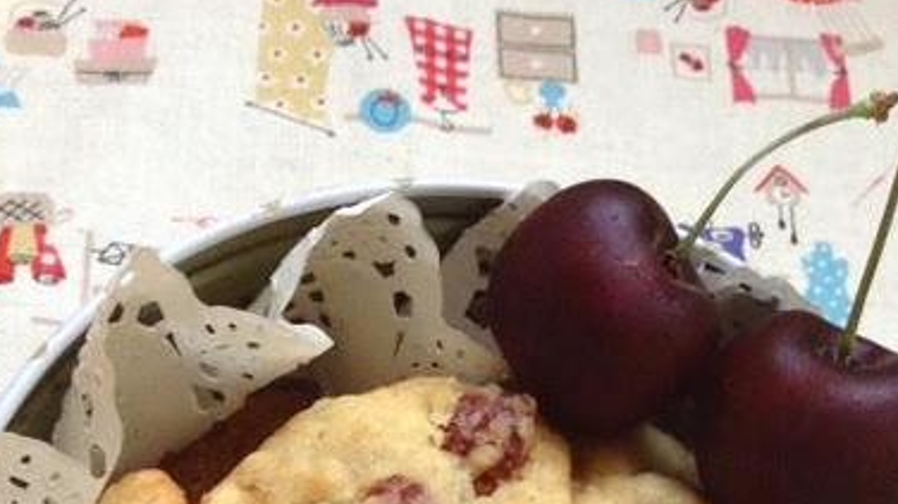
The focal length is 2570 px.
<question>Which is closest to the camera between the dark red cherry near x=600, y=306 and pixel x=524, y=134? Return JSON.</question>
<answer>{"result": "dark red cherry near x=600, y=306"}</answer>
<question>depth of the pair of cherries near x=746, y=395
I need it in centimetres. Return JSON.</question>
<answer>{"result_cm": 28.9}</answer>
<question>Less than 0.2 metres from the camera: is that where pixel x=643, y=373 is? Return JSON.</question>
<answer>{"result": false}</answer>
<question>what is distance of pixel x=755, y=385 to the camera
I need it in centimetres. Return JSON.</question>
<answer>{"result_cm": 28.8}</answer>
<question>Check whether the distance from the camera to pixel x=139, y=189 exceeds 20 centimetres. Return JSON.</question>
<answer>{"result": true}</answer>
